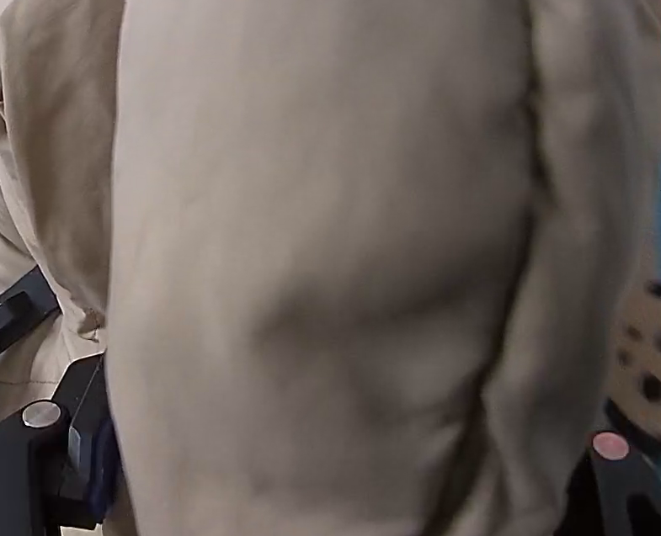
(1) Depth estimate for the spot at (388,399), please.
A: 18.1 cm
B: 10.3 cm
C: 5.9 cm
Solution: C
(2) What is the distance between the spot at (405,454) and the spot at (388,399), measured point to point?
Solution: 0.9 cm
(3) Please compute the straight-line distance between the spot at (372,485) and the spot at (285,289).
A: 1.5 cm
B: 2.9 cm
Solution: B
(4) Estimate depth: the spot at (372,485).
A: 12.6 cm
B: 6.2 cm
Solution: B
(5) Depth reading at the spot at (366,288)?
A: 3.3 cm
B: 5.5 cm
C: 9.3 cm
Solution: B
